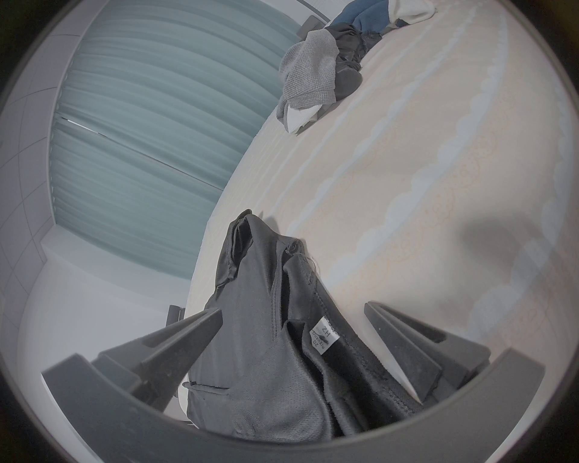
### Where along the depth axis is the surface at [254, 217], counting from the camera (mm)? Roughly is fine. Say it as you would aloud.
two hundred fifteen millimetres

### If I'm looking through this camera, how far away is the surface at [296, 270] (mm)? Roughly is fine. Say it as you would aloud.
one hundred forty-one millimetres

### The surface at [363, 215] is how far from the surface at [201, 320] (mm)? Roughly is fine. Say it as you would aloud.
one hundred twenty-seven millimetres

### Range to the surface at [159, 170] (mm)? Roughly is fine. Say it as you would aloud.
one thousand one hundred seventy-one millimetres

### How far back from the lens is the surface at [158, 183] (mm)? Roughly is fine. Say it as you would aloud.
one thousand two hundred forty-eight millimetres

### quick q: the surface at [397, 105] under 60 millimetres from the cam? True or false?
false

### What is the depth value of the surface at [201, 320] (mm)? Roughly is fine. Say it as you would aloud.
sixty-nine millimetres

